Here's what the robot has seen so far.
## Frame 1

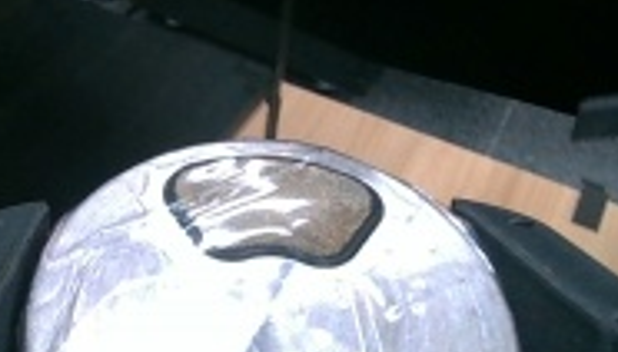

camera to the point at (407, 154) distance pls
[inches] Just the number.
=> 31.0
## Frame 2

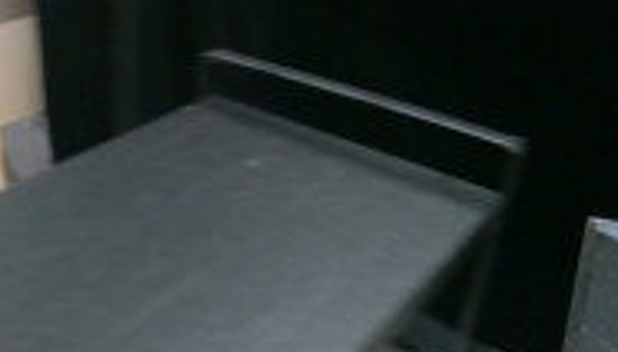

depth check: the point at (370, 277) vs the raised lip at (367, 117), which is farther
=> raised lip at (367, 117)
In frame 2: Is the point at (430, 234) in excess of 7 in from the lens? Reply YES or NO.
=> YES.
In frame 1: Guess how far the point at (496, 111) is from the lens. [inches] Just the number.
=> 62.2
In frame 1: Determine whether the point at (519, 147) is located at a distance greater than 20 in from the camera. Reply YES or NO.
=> YES.
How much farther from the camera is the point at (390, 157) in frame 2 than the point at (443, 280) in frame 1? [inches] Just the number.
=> 14.0
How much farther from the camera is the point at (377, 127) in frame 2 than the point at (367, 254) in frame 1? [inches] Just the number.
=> 13.7
